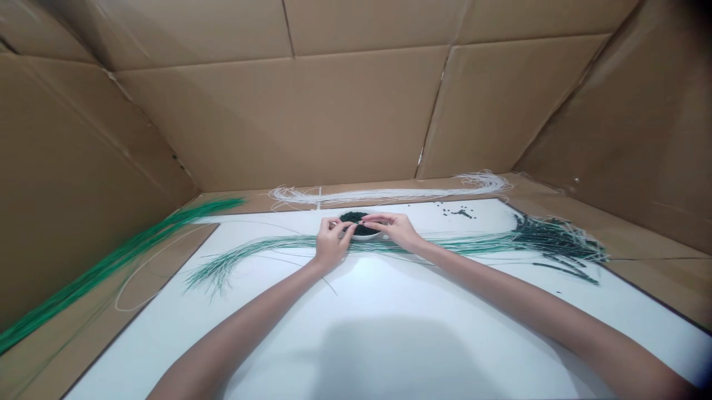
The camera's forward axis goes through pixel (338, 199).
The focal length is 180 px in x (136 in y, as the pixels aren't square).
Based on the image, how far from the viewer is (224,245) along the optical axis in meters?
0.403

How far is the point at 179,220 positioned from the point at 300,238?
1.209ft

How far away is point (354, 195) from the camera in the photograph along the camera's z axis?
55.8 cm

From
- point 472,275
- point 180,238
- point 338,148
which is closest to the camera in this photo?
point 472,275

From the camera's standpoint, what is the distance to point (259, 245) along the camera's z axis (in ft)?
1.276

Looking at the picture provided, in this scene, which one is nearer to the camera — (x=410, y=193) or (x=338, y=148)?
(x=410, y=193)

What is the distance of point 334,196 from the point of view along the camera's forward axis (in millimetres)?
562

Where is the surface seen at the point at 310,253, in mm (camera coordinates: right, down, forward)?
(-58, 152, 370)

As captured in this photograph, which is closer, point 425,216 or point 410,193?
point 425,216

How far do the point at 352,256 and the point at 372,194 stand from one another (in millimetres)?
279

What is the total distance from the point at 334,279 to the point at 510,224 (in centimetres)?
42.4

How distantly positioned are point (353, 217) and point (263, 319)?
283 millimetres

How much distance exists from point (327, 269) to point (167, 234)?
1.421 feet

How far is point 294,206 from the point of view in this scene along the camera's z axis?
1.731ft

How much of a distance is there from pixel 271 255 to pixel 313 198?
25.8cm

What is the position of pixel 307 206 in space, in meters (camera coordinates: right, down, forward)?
(-0.088, 0.029, 0.523)

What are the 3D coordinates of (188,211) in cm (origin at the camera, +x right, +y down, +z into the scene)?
(-45.1, 4.7, 53.0)

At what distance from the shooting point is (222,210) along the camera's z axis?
53.1 centimetres

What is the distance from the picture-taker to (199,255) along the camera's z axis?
15.06 inches

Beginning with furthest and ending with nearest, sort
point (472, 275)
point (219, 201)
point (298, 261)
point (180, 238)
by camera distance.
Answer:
point (219, 201)
point (180, 238)
point (298, 261)
point (472, 275)

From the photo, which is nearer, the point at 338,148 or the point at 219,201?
the point at 219,201

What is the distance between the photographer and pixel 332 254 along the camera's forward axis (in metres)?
0.308

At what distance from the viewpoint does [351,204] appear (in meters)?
0.521
